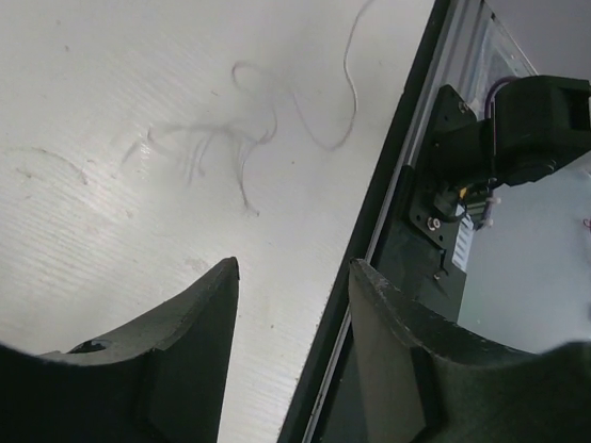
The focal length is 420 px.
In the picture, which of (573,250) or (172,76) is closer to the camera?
(172,76)

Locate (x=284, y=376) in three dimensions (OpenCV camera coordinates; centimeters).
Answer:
(-0.9, 11.9, 32.0)

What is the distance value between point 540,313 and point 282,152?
1.473ft

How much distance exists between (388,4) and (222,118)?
279 mm

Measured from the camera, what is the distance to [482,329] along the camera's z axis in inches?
19.13

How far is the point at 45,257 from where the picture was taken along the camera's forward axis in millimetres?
238

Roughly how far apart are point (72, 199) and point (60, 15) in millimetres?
119

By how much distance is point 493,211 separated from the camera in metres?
0.53

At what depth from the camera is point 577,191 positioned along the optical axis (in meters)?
0.70

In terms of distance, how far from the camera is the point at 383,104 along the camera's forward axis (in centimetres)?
44.0

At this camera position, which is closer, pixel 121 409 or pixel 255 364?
pixel 121 409

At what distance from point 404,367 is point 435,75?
1.643 feet

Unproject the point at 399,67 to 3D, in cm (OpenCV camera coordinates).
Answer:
(11.7, -17.3, 46.6)

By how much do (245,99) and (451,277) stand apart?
11.35 inches

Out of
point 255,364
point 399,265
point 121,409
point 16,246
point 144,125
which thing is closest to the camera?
point 121,409

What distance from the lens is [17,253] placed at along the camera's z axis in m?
0.23

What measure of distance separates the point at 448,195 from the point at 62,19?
38.4cm

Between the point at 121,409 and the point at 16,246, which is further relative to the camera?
the point at 16,246

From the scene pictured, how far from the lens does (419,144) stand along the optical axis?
458 millimetres

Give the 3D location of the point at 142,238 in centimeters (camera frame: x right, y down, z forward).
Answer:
(-10.0, 1.1, 27.2)

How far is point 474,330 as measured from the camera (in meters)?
0.47

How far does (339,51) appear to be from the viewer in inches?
16.21

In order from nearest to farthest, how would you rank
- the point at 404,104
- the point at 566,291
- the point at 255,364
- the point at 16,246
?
the point at 16,246, the point at 255,364, the point at 404,104, the point at 566,291
